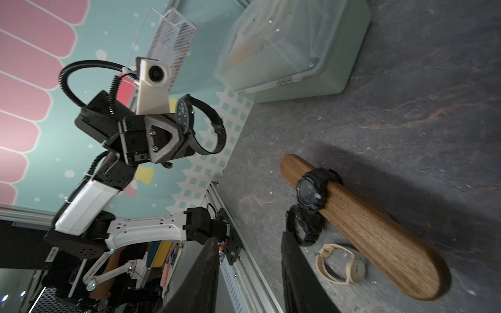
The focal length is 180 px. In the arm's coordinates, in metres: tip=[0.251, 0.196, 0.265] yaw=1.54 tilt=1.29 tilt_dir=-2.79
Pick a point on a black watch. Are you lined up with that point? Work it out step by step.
Black watch: at (186, 102)
Where the gripper would land if lowered straight down: (386, 272)
Error right in the image: about -0.064 m
Error up in the image: about 0.148 m
Image right, in the arm's axes = (cos(yaw), sin(yaw)) = (cos(1.54), sin(1.54)) = (0.031, 1.000)
Image up, in the arm's axes = (-sin(yaw), cos(yaw)) = (-1.000, 0.031)
Move = error right * image right + error up * image up = -0.064 * (0.031, 1.000) + 0.148 * (-1.000, 0.031) = (-0.150, -0.059) m
Goal = tip + move = (0.251, 0.196) + (-0.150, -0.059) = (0.101, 0.137) m
Length of the move = sqrt((-0.150)^2 + (-0.059)^2) = 0.161 m
Lined up (within 0.02 m)? 0.161 >= 0.02, so no
